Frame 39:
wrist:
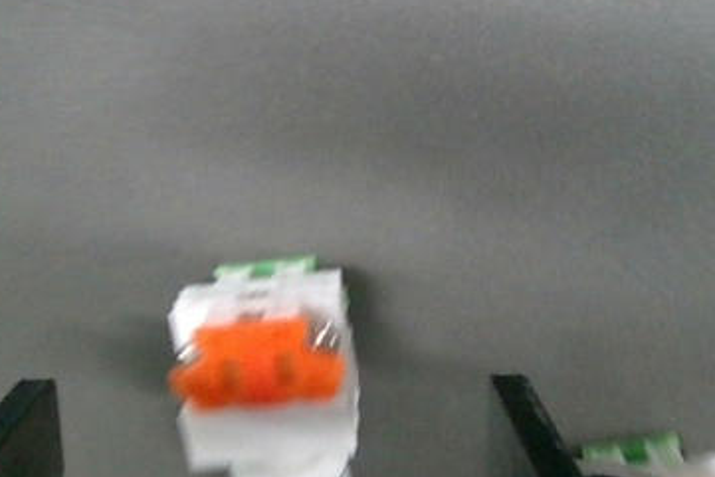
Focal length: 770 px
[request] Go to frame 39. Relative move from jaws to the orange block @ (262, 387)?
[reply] Left: 0.1 inches, then up: 0.5 inches, then back: 0.2 inches
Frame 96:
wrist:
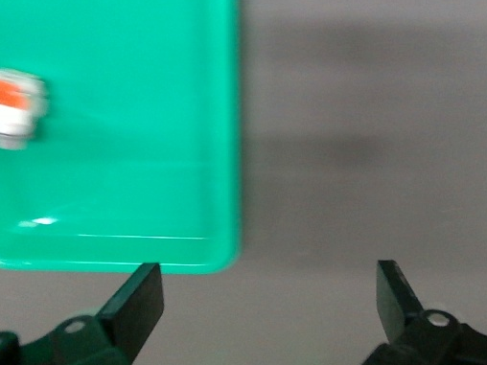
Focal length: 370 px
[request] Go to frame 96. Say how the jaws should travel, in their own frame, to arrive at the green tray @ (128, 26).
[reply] Left: 4.9 inches, then up: 5.8 inches, then forward: 5.9 inches
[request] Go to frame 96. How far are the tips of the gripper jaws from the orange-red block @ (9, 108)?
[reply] Roughly 10.8 inches
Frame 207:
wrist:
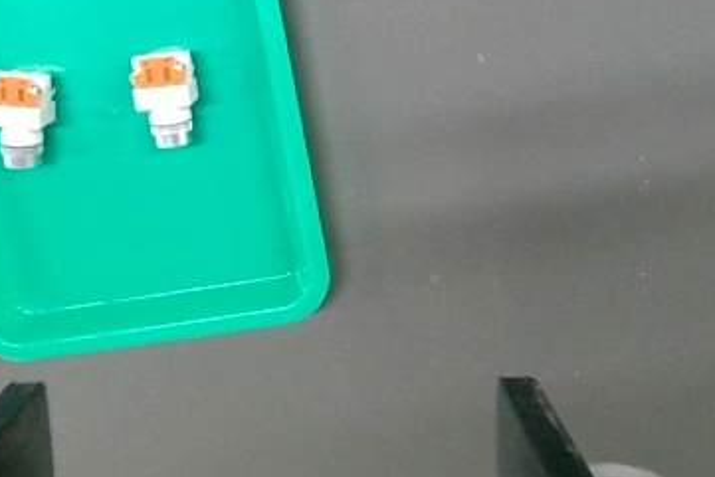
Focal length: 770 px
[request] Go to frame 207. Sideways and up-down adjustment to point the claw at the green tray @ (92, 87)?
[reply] Left: 6.0 inches, then up: 2.6 inches
